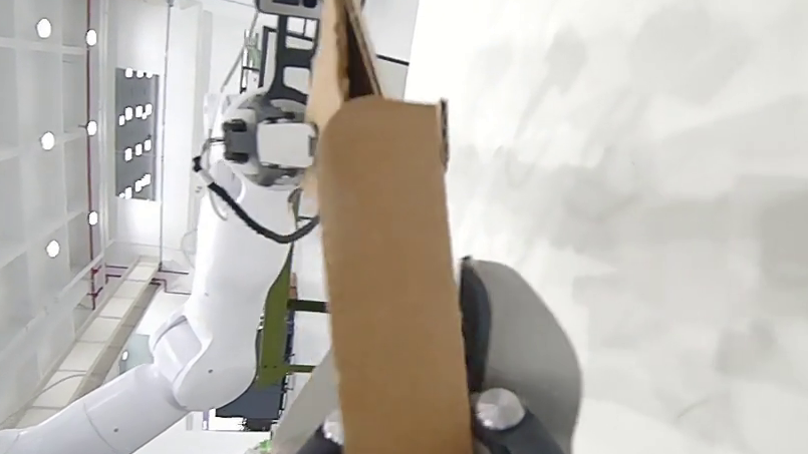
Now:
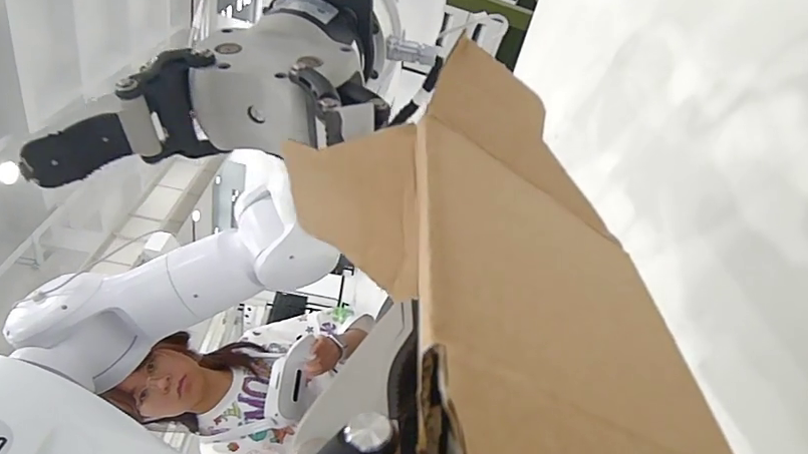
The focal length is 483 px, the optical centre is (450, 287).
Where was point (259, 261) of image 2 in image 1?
[177, 383]
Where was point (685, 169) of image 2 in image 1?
[512, 233]
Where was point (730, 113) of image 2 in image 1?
[528, 188]
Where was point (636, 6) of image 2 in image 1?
[462, 133]
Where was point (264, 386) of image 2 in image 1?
out of view
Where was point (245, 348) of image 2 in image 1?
out of view
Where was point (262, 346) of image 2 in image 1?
out of view
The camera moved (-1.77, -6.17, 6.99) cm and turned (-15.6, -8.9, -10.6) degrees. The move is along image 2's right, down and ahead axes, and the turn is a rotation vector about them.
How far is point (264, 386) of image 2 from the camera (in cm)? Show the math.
Same point in image 1: out of view, so can't triangulate
Depth ≈ 98.0 cm
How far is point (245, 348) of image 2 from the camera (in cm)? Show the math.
Same point in image 1: out of view, so can't triangulate
Depth ≈ 102.1 cm
